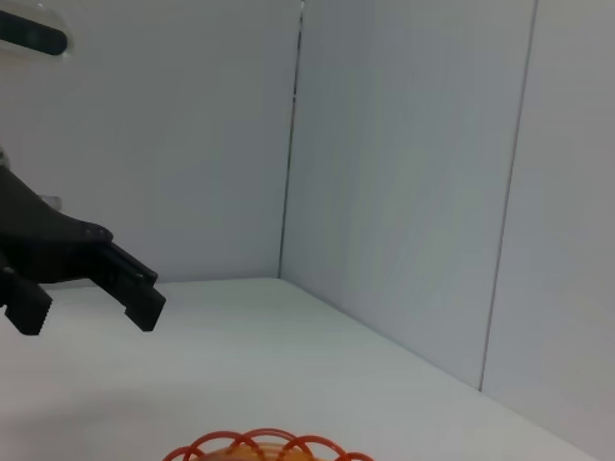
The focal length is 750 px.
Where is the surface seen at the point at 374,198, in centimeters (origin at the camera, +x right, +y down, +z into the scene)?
(7.1, -3.5, 80.1)

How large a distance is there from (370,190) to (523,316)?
245 mm

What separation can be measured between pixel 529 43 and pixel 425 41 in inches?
5.34

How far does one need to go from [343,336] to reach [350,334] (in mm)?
14

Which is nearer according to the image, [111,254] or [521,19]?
[111,254]

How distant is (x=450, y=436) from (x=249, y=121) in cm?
49.5

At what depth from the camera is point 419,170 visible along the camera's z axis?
73.1 cm

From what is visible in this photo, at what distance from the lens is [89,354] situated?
0.678 meters

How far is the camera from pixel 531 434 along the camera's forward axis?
595 mm

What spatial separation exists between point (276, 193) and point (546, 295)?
455mm

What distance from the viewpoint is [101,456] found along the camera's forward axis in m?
0.501

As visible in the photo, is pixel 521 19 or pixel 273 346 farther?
pixel 273 346

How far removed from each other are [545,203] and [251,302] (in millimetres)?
390

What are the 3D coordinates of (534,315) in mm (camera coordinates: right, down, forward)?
(180, 68, 606)

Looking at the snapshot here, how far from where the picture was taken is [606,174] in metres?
0.541

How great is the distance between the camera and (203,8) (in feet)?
2.870

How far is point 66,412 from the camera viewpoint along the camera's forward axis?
559 millimetres

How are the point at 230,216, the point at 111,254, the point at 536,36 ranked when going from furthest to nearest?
the point at 230,216 → the point at 536,36 → the point at 111,254

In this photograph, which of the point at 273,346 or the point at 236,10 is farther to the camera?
the point at 236,10

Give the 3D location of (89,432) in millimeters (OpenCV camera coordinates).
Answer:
(-151, 140, 533)

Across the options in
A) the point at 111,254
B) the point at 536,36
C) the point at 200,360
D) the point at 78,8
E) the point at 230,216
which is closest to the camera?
the point at 111,254

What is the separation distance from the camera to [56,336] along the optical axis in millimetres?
714

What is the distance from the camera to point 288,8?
92.3 centimetres
